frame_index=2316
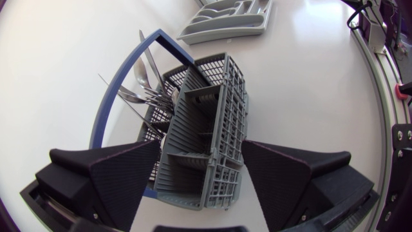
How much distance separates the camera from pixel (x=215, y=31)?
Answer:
around 428 millimeters
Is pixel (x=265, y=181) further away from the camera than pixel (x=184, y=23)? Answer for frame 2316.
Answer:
no
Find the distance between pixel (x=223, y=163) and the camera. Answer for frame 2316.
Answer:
around 174 millimeters
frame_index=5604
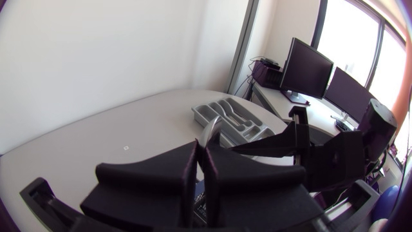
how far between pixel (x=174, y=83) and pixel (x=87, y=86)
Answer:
around 542 millimeters
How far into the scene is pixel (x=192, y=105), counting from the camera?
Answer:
around 803 millimeters
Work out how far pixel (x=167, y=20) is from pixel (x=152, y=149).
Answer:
around 614 millimeters
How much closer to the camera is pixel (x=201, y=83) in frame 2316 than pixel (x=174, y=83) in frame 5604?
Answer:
649 millimeters
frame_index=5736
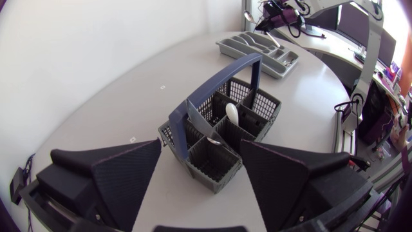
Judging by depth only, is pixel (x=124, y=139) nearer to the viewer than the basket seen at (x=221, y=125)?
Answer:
no
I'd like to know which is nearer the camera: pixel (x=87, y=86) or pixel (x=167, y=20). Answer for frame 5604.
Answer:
pixel (x=87, y=86)
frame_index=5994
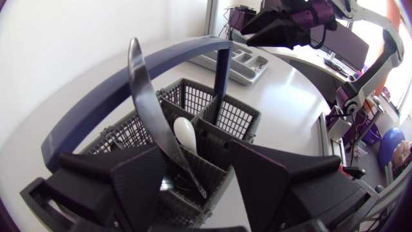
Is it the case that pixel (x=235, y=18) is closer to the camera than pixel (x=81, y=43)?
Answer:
no
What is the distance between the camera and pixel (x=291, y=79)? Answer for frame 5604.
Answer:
around 1063 millimeters
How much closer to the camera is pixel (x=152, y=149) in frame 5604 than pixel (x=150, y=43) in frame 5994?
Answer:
252 millimeters
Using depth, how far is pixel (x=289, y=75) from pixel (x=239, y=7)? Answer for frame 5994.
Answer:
around 946 millimeters
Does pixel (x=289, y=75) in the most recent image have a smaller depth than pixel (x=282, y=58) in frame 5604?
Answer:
yes
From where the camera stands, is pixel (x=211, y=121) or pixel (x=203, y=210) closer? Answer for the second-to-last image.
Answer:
pixel (x=203, y=210)
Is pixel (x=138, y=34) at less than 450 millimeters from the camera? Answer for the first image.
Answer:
no
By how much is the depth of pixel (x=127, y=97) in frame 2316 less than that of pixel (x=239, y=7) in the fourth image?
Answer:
910 millimeters
